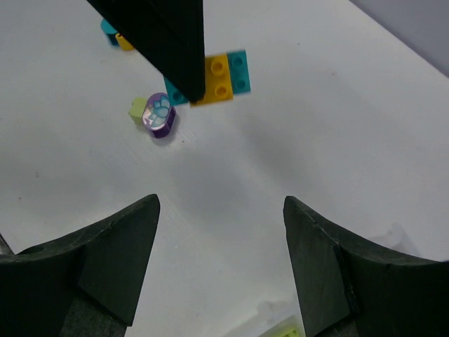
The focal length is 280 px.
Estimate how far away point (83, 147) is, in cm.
42.0
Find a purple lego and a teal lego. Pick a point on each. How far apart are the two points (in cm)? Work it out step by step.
Purple lego: at (158, 117), depth ≈ 40.2 cm
Teal lego: at (237, 62), depth ≈ 19.2 cm
Offset across the image ≈ 11.0 cm
Depth offset = 40.2 - 19.2 = 21.0 cm
Straight-line distance = √(offset across the image² + depth offset²) = √(11.0² + 21.0²) = 23.7 cm
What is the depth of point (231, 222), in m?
0.39
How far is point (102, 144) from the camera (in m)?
0.42
